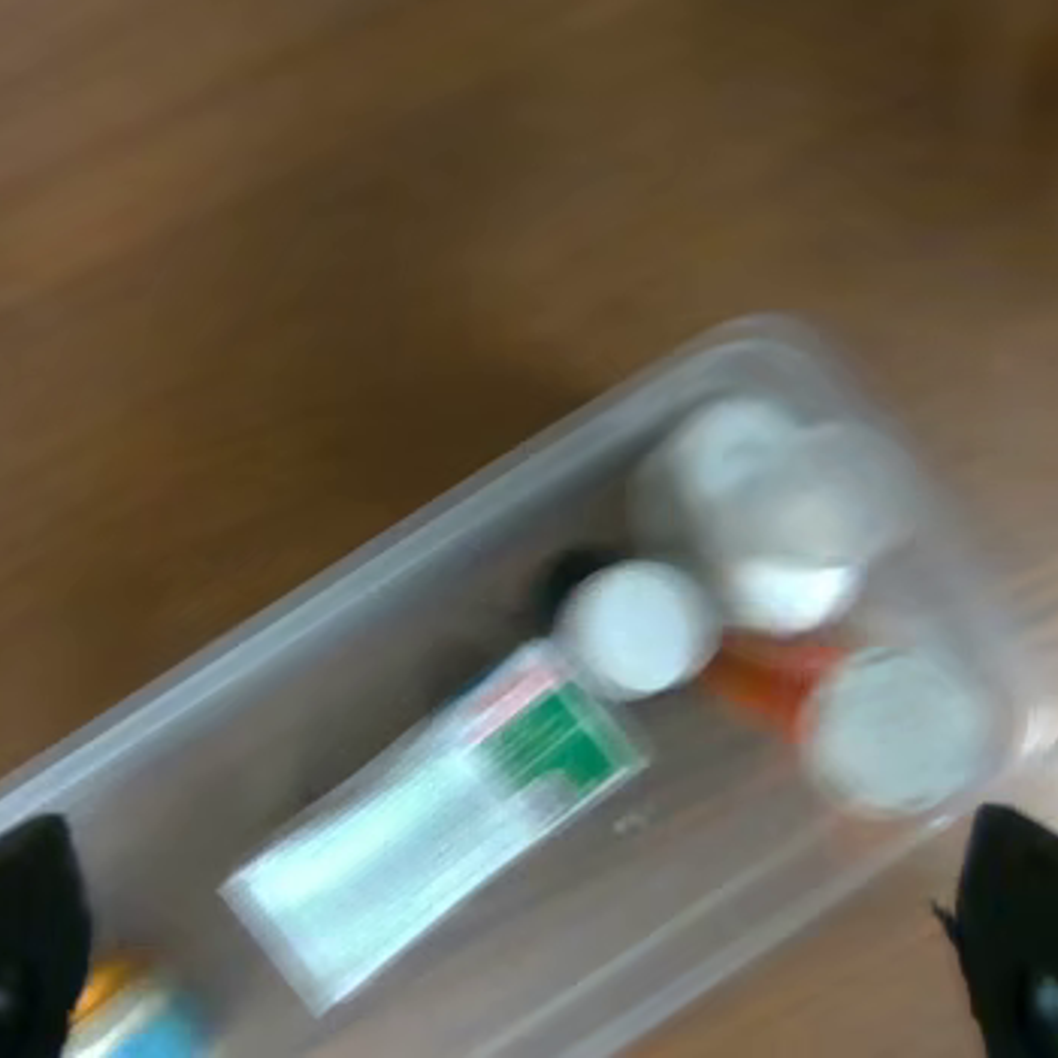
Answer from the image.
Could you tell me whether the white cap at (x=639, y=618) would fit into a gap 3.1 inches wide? yep
